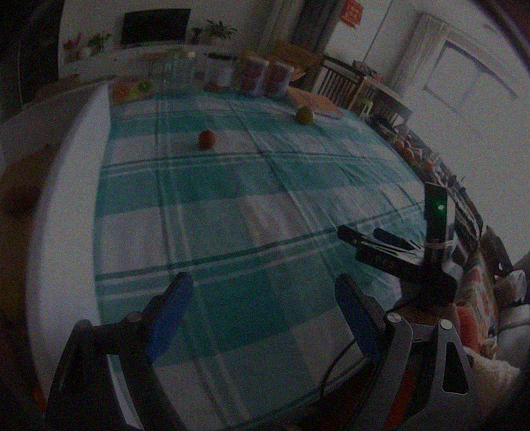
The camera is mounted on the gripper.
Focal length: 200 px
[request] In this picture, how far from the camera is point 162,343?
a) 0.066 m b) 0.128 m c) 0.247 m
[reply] a
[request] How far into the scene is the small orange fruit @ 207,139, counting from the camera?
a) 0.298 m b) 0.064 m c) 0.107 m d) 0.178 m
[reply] a
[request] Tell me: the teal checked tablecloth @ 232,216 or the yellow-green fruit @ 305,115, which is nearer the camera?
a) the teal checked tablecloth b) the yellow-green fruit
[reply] a
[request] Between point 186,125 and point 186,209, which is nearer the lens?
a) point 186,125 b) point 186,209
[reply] b
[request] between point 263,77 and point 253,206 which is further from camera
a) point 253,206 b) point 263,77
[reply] b
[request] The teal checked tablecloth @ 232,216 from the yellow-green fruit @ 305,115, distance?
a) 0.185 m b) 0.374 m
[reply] b
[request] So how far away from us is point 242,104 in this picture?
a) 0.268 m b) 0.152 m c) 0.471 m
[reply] c
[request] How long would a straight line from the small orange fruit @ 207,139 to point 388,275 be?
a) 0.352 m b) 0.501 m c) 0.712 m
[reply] a
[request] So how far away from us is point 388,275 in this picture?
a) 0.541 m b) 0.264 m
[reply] b
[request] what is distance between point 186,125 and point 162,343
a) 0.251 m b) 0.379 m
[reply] b
